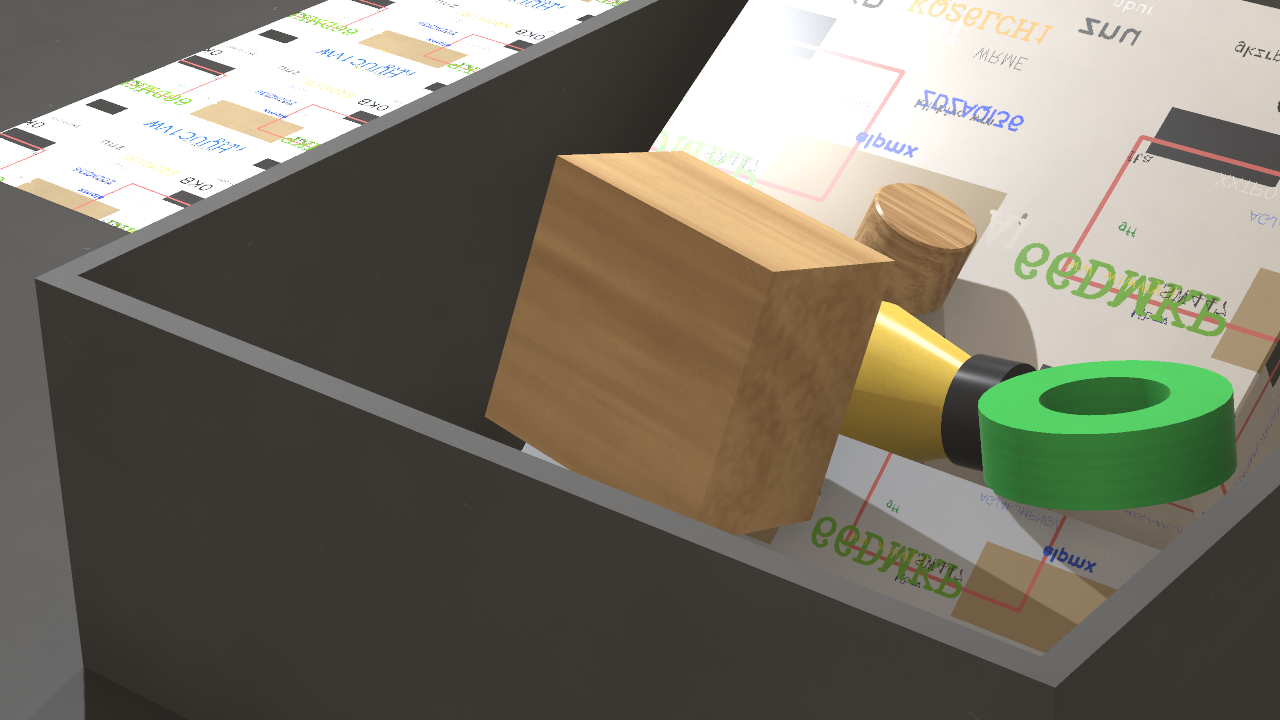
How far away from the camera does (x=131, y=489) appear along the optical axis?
0.72 meters

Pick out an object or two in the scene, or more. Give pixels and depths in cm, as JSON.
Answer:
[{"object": "block", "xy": [687, 338], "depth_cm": 65.1}]

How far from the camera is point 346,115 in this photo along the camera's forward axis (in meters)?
1.10

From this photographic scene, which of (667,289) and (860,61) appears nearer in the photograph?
(667,289)

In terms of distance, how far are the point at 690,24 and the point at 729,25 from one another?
23 mm

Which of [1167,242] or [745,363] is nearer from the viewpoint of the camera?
[745,363]

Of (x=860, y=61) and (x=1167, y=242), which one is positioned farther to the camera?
(x=860, y=61)

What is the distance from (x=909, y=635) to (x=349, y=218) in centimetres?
28.1

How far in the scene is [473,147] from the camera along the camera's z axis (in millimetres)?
824

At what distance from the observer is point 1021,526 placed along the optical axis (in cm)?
66.7

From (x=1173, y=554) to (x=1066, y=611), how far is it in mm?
70

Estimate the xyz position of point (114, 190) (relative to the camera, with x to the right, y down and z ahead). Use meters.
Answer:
(-0.198, -0.064, 1.041)

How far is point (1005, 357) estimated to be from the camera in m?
0.77

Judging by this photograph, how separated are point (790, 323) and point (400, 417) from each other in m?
0.09

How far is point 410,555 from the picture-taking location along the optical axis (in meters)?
0.66

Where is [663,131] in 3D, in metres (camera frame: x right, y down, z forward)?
(0.007, -0.071, 0.863)

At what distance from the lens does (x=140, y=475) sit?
0.71 m

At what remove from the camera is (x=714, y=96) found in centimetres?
86.3
